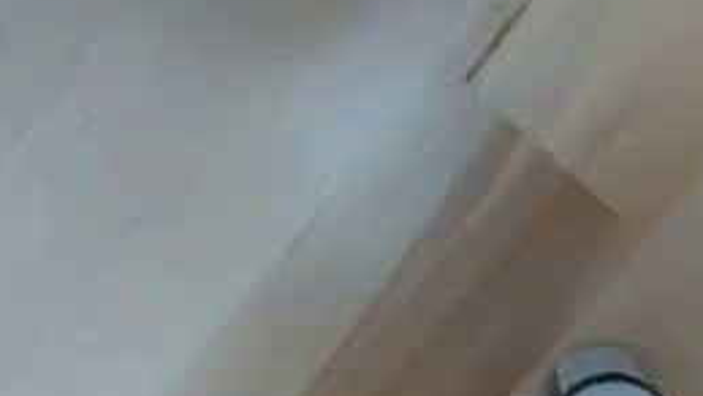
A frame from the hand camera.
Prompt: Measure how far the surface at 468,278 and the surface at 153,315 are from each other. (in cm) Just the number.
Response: 5.2

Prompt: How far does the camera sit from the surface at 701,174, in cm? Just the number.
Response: 13.6

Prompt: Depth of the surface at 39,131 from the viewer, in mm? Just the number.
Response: 157

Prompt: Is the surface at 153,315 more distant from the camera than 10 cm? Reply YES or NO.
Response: YES

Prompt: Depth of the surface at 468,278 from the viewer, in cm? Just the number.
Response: 14.3

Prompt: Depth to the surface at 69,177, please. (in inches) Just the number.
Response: 6.1

